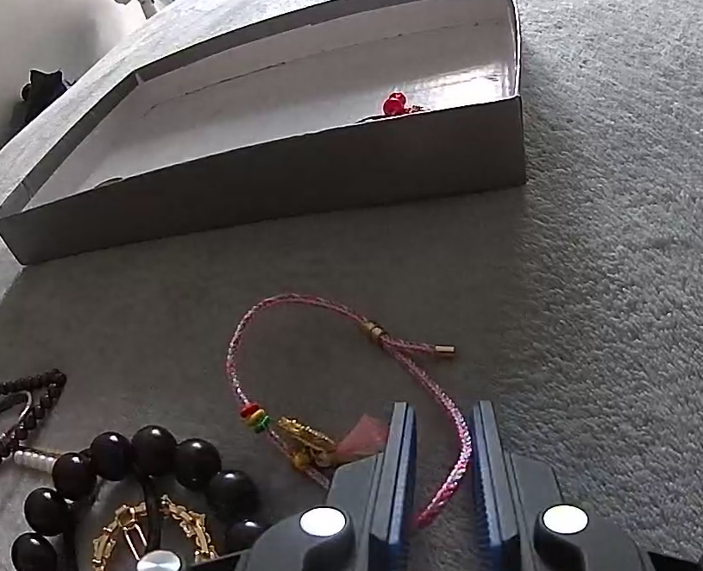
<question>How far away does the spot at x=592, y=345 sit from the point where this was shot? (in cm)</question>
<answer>12.7 cm</answer>
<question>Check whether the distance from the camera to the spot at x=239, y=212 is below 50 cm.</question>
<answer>Yes</answer>
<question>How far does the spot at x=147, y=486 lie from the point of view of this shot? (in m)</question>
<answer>0.136 m</answer>
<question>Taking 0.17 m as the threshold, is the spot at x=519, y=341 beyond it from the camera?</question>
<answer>No</answer>
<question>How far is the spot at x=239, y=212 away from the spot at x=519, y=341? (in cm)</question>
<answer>13.1 cm</answer>
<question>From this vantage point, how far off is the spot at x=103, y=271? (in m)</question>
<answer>0.240 m</answer>
